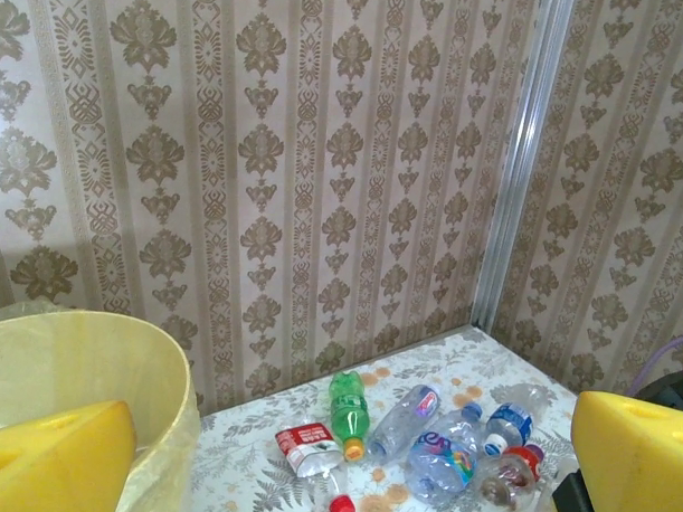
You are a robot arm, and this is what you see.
Operator: Tell me how far into the scene the spot at pixel [1, 54] sits, measured from the camera.
Robot: The camera is 42.9 cm from the spot at pixel [1, 54].
Operator: From this vantage point, how far off is the green bottle at [350, 409]?
Robot: The camera is 67.9 cm from the green bottle at [350, 409].
Operator: Guess how far the spot at pixel [51, 505] is from the lens.
Robot: The spot at pixel [51, 505] sits about 6.9 cm away.
Operator: In three-dimensional space, how far apart are the green bottle at [350, 409] and the spot at pixel [223, 502]?
Robot: It comes to 22.0 cm.
Operator: How far is the spot at pixel [548, 50] from me, looking through this camera?
Robot: Roughly 81.2 cm.
